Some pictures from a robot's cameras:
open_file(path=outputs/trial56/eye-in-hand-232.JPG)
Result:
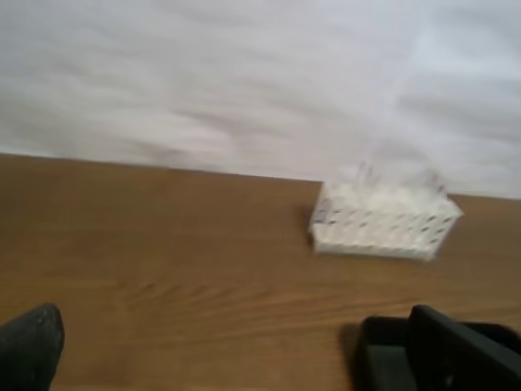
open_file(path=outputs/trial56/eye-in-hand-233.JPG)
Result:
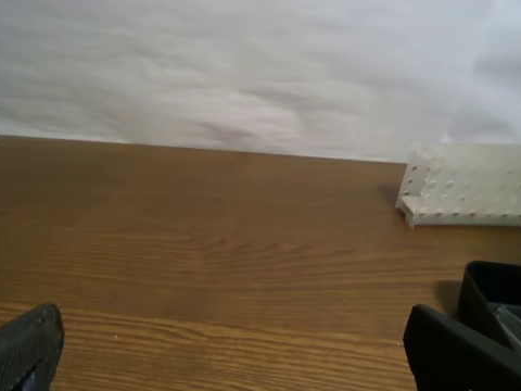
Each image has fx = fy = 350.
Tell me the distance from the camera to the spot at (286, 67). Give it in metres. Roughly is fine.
0.57m
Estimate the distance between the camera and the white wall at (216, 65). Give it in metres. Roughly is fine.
0.57m
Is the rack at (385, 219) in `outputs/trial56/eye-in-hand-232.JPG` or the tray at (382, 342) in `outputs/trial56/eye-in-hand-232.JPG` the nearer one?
The tray
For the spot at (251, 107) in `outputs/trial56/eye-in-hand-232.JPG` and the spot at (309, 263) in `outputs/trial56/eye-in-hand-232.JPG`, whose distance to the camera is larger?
The spot at (251, 107) in `outputs/trial56/eye-in-hand-232.JPG`
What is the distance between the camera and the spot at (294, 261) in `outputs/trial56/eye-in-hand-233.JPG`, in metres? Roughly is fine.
0.39m
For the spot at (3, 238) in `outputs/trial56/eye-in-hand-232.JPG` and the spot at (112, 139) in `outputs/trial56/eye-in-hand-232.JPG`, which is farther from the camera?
The spot at (112, 139) in `outputs/trial56/eye-in-hand-232.JPG`
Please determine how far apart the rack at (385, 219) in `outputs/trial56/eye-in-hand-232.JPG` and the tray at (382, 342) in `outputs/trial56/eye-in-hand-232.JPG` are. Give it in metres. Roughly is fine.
0.16m
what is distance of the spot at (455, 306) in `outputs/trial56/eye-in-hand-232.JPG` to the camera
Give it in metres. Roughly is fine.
0.47m
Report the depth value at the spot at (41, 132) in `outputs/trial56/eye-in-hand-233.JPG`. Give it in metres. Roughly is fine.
0.64m
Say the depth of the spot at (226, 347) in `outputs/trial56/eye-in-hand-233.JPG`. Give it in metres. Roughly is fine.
0.28m
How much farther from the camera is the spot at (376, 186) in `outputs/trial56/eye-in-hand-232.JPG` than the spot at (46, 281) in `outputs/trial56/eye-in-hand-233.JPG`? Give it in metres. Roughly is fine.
0.18m
